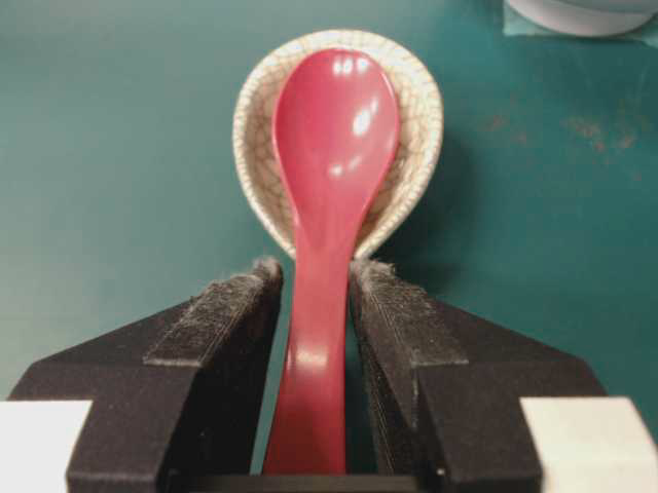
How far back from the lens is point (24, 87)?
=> Around 24.7 centimetres.
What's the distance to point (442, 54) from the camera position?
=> Around 25.4 centimetres.
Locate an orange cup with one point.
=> I can't see the orange cup here.
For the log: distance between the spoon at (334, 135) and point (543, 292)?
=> Around 7.8 centimetres.
